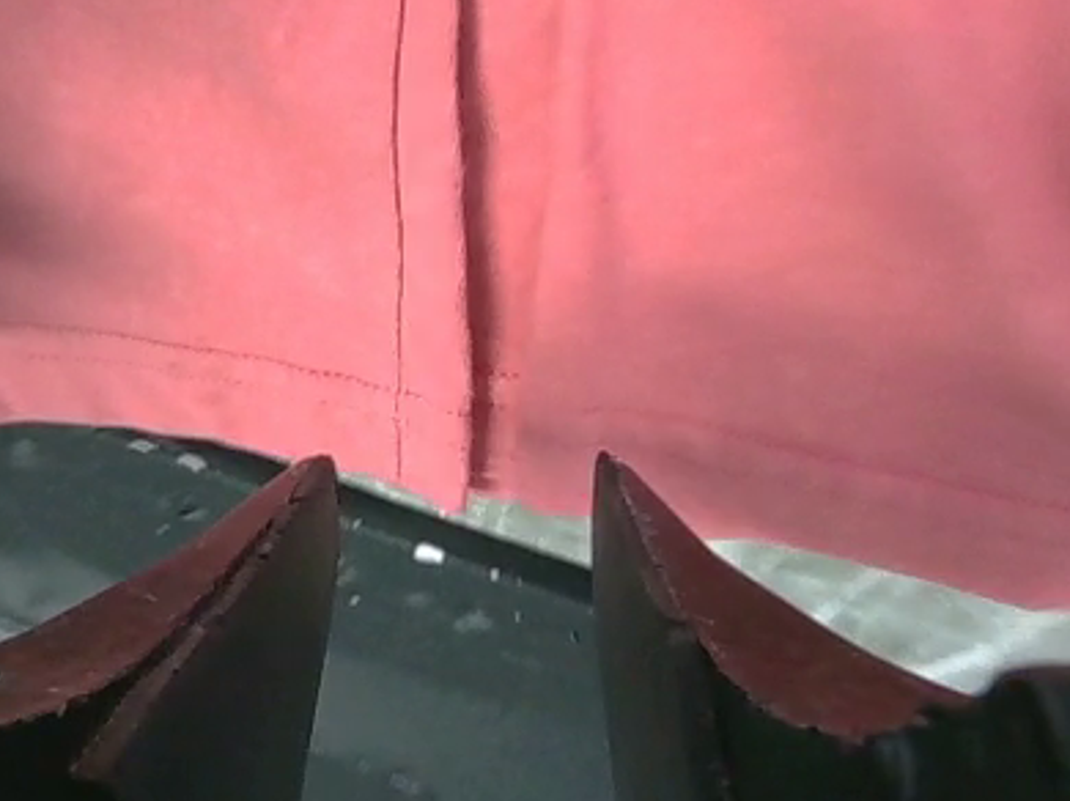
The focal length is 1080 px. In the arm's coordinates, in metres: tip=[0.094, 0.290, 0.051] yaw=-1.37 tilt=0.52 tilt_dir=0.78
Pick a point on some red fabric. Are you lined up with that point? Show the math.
Red fabric: pixel (816, 108)
Where the gripper would land: (543, 362)
Offset right in the picture ≈ 0.040 m
Offset up in the picture ≈ 0.046 m
Picture right, in the arm's axes = (cos(yaw), sin(yaw)) = (cos(-1.37), sin(-1.37)) = (0.199, -0.980)
Picture up, in the arm's axes = (-sin(yaw), cos(yaw)) = (0.980, 0.199)
Move = offset right · picture right + offset up · picture up = 0.040 · (0.199, -0.980) + 0.046 · (0.980, 0.199) = (0.053, -0.030) m
New position = tip + move = (0.094, 0.290) + (0.053, -0.030) = (0.147, 0.260) m
Length of the move = √(0.053² + (-0.030)²) = 0.061 m
Lined up (within 0.02 m)? 0.061 ≥ 0.02, so no
